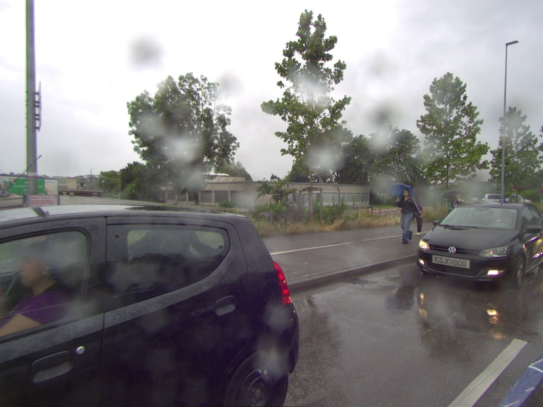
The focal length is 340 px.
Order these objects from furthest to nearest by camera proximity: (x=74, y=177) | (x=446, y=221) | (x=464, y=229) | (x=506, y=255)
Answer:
(x=74, y=177) → (x=446, y=221) → (x=464, y=229) → (x=506, y=255)

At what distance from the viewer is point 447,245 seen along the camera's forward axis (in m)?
5.98

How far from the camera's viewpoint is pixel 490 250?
5540 millimetres

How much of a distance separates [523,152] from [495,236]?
28293mm

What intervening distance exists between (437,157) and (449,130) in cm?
213

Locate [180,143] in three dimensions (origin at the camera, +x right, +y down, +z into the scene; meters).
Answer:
(-9.39, -5.90, 34.39)

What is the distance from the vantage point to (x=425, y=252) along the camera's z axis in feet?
19.9

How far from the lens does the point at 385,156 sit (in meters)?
63.3

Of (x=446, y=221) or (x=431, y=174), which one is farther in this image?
(x=431, y=174)

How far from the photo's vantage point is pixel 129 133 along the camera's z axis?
111ft

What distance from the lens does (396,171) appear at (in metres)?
67.4

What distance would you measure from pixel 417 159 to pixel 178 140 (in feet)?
177

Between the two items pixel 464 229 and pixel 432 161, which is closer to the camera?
pixel 464 229

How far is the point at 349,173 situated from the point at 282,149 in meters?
61.0

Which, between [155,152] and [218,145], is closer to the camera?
[155,152]

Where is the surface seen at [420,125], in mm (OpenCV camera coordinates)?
(9614, -4828, 21712)

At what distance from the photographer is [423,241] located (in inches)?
251

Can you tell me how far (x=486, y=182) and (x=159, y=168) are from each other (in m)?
65.3

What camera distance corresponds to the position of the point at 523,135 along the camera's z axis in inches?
1135

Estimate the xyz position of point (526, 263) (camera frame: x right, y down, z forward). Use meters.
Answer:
(4.37, 0.98, 5.82)

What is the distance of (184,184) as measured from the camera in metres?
32.6

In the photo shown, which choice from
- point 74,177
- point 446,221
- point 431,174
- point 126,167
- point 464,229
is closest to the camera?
point 464,229

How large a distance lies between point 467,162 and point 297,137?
43.0 feet
